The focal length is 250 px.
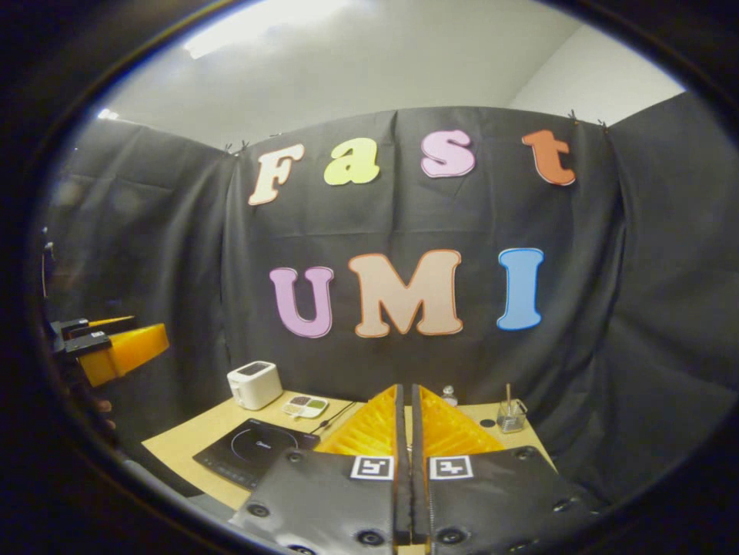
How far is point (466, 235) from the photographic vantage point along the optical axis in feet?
2.500

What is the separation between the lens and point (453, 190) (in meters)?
0.768

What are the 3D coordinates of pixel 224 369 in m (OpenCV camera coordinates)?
(-0.696, 0.469, 0.938)

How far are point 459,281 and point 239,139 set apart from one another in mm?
1708

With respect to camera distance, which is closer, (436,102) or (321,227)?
(321,227)

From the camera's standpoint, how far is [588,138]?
584 mm

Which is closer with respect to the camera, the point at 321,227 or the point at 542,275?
the point at 542,275

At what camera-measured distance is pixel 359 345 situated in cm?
86.7

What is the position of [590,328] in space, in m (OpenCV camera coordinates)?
(0.816, 0.218, 0.633)

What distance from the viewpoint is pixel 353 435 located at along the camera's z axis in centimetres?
8.5

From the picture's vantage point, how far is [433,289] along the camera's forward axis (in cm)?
79.0

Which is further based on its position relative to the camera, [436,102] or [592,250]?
[436,102]

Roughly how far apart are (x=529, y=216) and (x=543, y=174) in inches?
8.62

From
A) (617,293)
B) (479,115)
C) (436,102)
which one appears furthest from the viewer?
(436,102)

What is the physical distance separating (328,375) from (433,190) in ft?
2.890

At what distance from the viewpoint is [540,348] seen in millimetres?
687

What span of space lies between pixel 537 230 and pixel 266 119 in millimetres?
1775

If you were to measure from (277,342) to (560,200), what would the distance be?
127.7cm

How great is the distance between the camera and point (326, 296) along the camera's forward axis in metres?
0.874

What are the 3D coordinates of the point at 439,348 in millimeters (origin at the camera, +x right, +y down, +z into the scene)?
(234, 279, 791)

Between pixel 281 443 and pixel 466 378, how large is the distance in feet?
2.203

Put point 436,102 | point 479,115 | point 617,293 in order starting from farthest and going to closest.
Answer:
point 436,102
point 479,115
point 617,293

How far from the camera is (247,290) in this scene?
984 millimetres
